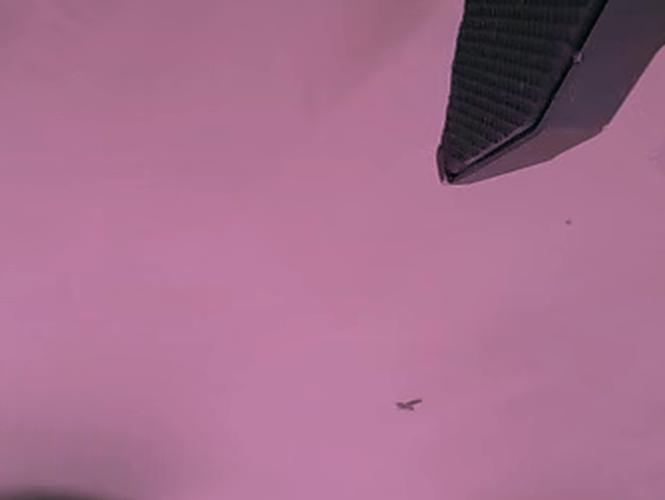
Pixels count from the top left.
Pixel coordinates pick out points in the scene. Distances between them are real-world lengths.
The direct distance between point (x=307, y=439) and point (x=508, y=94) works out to twenty-one centimetres.
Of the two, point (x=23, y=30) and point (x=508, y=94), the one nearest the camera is point (x=508, y=94).
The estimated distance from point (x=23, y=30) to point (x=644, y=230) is fifteen centimetres.
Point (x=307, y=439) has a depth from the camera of twenty-eight centimetres.
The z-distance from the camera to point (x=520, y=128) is eight centimetres.
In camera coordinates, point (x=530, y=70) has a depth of eight centimetres.
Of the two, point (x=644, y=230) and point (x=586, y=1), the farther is point (x=644, y=230).
